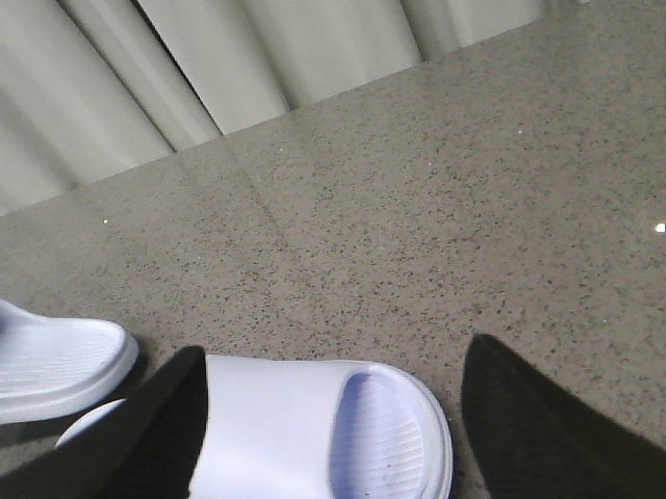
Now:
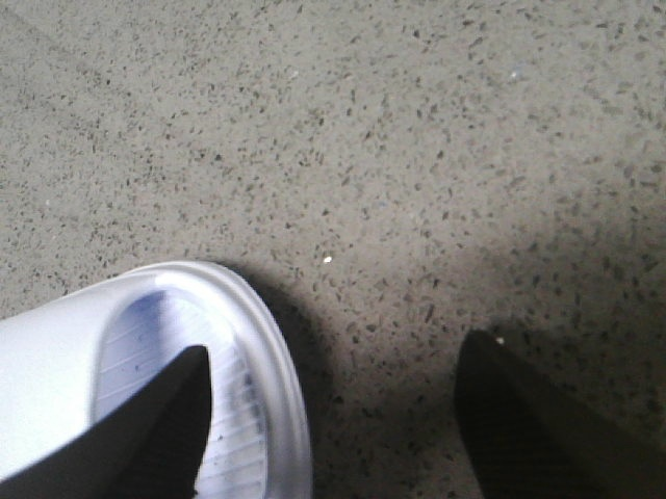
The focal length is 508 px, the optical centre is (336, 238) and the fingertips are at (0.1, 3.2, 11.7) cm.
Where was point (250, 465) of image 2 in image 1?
[410, 480]
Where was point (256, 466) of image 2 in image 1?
[415, 480]
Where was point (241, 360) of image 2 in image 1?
[415, 422]
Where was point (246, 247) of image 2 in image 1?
[415, 370]
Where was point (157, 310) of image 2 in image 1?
[360, 386]
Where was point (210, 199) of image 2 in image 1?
[397, 336]
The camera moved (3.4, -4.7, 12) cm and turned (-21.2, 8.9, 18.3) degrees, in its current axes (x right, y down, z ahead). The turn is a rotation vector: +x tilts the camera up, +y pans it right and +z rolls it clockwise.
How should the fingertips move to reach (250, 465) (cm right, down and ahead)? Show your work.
Same point in image 1: (410, 480)
Lens distortion: small
Corrected for the turn = (410, 480) rotated by (21.2, -8.9, -18.3) degrees = (364, 257)
Disparity in y = 257 - 465 = -208 px
Pixels from centre = 257 - 238 = 19 px
Depth = (focal length * move down - pixels from centre * move ahead) / disparity = (508 * (-4.7) - 19 * 12) / (-208) = (-2387.6 - 228) / (-208) = -2615.6 / (-208) = 12.6 cm
Right of the camera = (x - centre x) * depth / focal length = (250 - 336) * 12.6 / 508 = -2.1 cm
Down from the camera = (y - centre y) * depth / focal length = (465 - 238) * 12.6 / 508 = 5.6 cm
Offset = (right, down, depth) - fingertips = (-2.1, 5.6, 12.6) - (0.1, 3.2, 11.7) = (-2.2, 2.4, 0.9) cm
Between the fingers? no
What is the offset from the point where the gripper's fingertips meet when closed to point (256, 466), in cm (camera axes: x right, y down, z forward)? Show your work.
Same point in image 1: (415, 480)
Lens distortion: small
Corrected for the turn = (415, 480) rotated by (21.2, -8.9, -18.3) degrees = (369, 256)
Disparity in y = 256 - 466 = -210 px
Pixels from centre = 256 - 238 = 18 px
Depth = (focal length * move down - pixels from centre * move ahead) / disparity = (508 * (-4.7) - 18 * 12) / (-210) = (-2387.6 - 216) / (-210) = -2603.6 / (-210) = 12.4 cm
Right of the camera = (x - centre x) * depth / focal length = (256 - 336) * 12.4 / 508 = -2.0 cm
Down from the camera = (y - centre y) * depth / focal length = (466 - 238) * 12.4 / 508 = 5.6 cm
Offset = (right, down, depth) - fingertips = (-2.0, 5.6, 12.4) - (0.1, 3.2, 11.7) = (-2.1, 2.4, 0.7) cm
Between the fingers? no
